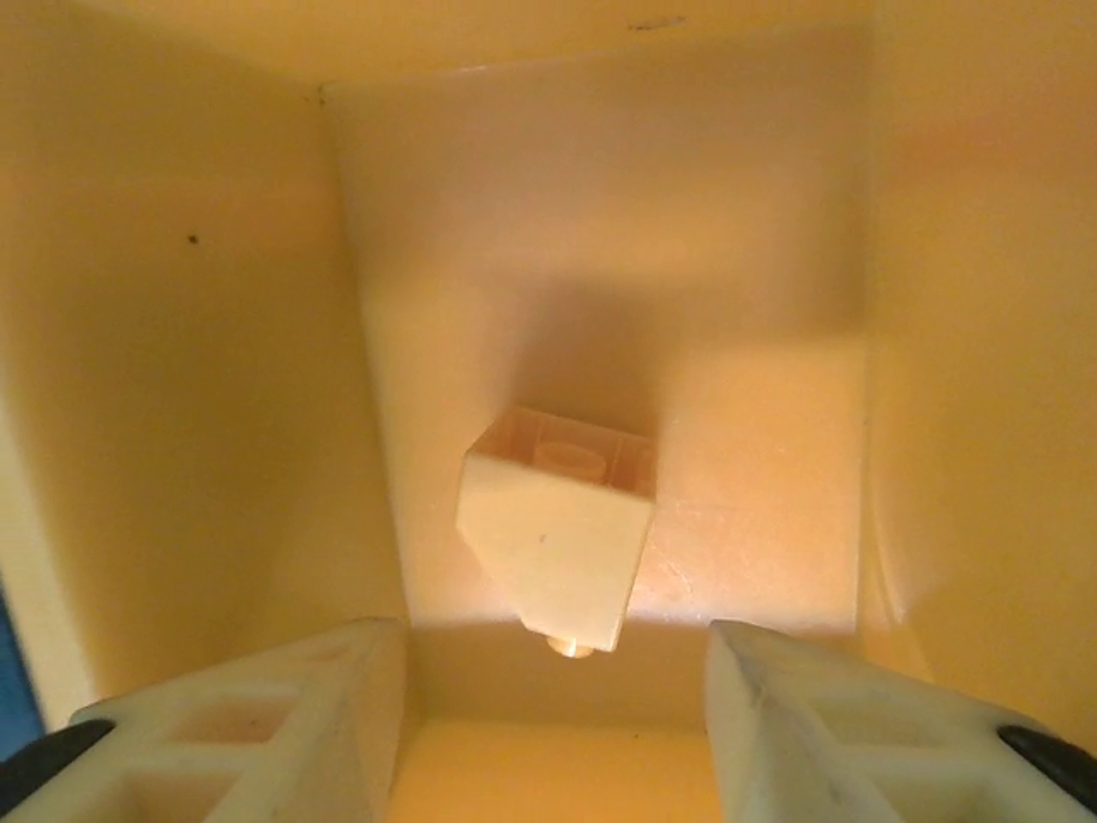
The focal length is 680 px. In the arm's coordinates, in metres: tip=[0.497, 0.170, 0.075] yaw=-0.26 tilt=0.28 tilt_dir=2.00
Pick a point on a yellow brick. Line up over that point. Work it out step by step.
Yellow brick: pixel (557, 532)
Spot straight below the gripper: (573, 590)
Offset right in the picture ~ -0.002 m
Offset up in the picture ~ 0.011 m
Picture right, in the arm's axes = (cos(yaw), sin(yaw)) = (cos(-0.26), sin(-0.26)) = (0.966, -0.257)
Picture up, in the arm's axes = (-sin(yaw), cos(yaw)) = (0.257, 0.966)
Move = offset right * picture right + offset up * picture up = -0.002 * (0.966, -0.257) + 0.011 * (0.257, 0.966) = (0.001, 0.011) m
Target = tip + move = (0.497, 0.170) + (0.001, 0.011) = (0.498, 0.181) m
Distance to move = sqrt(0.001**2 + 0.011**2) = 0.011 m
Lined up already (within 0.02 m)? 0.011 < 0.02, so yes
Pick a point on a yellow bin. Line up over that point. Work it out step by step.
Yellow bin: pixel (206, 343)
Spot straight below the gripper: (573, 590)
Offset right in the picture ~ -0.052 m
Offset up in the picture ~ 0.041 m
Picture right, in the arm's axes = (cos(yaw), sin(yaw)) = (cos(-0.26), sin(-0.26)) = (0.966, -0.257)
Picture up, in the arm's axes = (-sin(yaw), cos(yaw)) = (0.257, 0.966)
Move = offset right * picture right + offset up * picture up = -0.052 * (0.966, -0.257) + 0.041 * (0.257, 0.966) = (-0.040, 0.053) m
Target = tip + move = (0.497, 0.170) + (-0.040, 0.053) = (0.457, 0.223) m
Distance to move = sqrt((-0.040)**2 + 0.053**2) = 0.066 m
Lined up already (within 0.02 m)? 0.066 >= 0.02, so no
